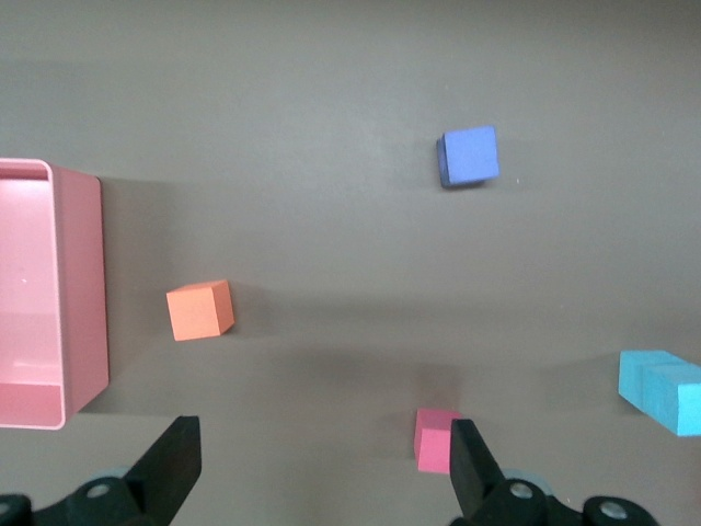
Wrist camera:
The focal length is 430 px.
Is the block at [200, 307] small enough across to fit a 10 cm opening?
Yes

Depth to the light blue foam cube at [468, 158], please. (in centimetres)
49.6 cm

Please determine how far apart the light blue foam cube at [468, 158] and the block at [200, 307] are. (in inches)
14.7 in

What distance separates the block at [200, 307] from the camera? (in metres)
0.532 m

